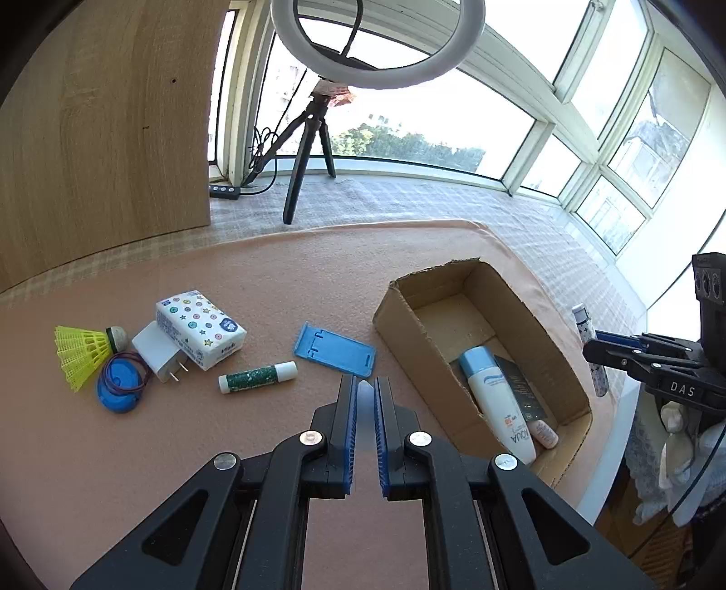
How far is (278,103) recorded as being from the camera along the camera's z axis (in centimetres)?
36.5

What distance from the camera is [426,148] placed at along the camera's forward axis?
0.629m

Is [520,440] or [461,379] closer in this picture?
[520,440]

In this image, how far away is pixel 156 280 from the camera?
0.258 m

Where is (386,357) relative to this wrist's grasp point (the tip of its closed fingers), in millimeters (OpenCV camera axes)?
(23, 16, 158)

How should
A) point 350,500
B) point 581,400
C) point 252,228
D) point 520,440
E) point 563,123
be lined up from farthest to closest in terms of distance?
point 563,123, point 252,228, point 581,400, point 520,440, point 350,500

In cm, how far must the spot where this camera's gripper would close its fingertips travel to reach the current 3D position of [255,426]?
13.6

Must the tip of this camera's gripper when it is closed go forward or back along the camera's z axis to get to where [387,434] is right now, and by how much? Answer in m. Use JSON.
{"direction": "back", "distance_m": 0.050}

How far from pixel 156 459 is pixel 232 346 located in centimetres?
12.6

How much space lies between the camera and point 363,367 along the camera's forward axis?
270 mm

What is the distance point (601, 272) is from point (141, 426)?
4.299 ft

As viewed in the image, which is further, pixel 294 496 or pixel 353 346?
pixel 353 346

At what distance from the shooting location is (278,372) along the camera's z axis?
230mm

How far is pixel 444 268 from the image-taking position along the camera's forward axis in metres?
0.313

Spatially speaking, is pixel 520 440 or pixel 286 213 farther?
pixel 286 213

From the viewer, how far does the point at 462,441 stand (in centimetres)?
22.9

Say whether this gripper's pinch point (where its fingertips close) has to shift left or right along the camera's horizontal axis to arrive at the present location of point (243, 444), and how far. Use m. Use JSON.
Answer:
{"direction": "left", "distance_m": 0.099}

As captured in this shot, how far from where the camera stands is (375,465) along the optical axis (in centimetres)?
21.6

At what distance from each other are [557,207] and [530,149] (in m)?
0.623

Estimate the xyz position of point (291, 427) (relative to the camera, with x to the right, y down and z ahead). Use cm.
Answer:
(-6.2, 10.1, 21.7)

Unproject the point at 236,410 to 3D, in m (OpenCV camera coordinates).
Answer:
(-0.110, 0.087, 0.210)

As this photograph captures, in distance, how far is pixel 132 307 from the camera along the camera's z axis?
229 mm

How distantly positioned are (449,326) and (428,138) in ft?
1.734

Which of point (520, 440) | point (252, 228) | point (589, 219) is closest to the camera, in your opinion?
point (520, 440)

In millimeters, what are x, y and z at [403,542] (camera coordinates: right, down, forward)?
(33, 198, 174)

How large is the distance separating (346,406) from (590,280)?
0.934m

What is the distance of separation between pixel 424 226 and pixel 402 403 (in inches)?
13.16
